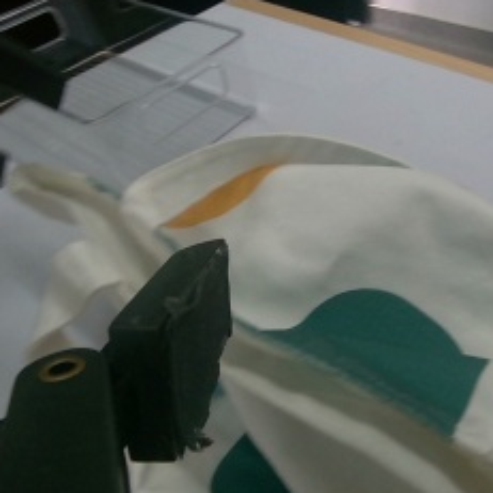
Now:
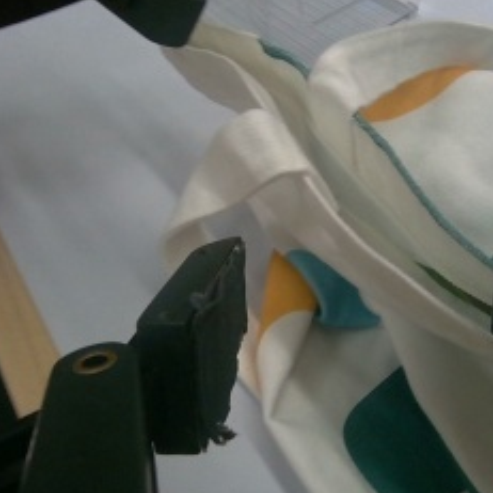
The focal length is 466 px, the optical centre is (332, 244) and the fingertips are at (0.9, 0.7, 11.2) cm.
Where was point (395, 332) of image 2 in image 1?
[237, 401]
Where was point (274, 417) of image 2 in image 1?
[142, 487]
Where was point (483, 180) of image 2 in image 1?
[291, 253]
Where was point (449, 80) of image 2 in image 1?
[260, 177]
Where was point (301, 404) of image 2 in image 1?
[168, 471]
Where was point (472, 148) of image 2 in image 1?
[281, 229]
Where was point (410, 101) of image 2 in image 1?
[233, 199]
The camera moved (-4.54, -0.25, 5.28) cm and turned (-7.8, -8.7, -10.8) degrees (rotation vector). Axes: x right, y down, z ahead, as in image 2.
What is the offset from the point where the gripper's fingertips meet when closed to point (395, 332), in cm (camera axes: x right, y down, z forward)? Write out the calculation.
Match in image 1: (237, 401)
Lens distortion: small
Without the rotation = (237, 401) rotated by (7.8, 8.7, 10.8) degrees = (290, 318)
Shift in x = 290 - 395 = -105 px
Pixels from centre = 290 - 332 = -42 px
Depth = (focal length · move right - pixels from centre · move ahead) / shift = (466 · (-4.54) - (-42) · 5.28) / (-105) = (-2115.64 - (-221.76)) / (-105) = -1893.88 / (-105) = 18.0 cm
Right of the camera = (x - centre x) · depth / focal length = (395 - 332) · 18.0 / 466 = 2.4 cm
Down from the camera = (y - centre y) · depth / focal length = (332 - 244) · 18.0 / 466 = 3.4 cm
Offset = (right, down, depth) - fingertips = (2.4, 3.4, 18.0) - (0.9, 0.7, 11.2) = (1.5, 2.7, 6.8) cm
Between the fingers? no
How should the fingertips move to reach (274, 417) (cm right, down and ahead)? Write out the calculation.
Match in image 1: (142, 487)
Lens distortion: small
Without the rotation = (142, 487) rotated by (7.8, 8.7, 10.8) degrees = (196, 373)
Shift in x = 196 - 274 = -78 px
Pixels from centre = 196 - 332 = -136 px
Depth = (focal length · move right - pixels from centre · move ahead) / shift = (466 · (-4.54) - (-136) · 5.28) / (-78) = (-2115.64 - (-718.08)) / (-78) = -1397.56 / (-78) = 17.9 cm
Right of the camera = (x - centre x) · depth / focal length = (274 - 332) · 17.9 / 466 = -2.2 cm
Down from the camera = (y - centre y) · depth / focal length = (417 - 244) · 17.9 / 466 = 6.6 cm
Offset = (right, down, depth) - fingertips = (-2.2, 6.6, 17.9) - (0.9, 0.7, 11.2) = (-3.1, 5.9, 6.7) cm
Between the fingers? no
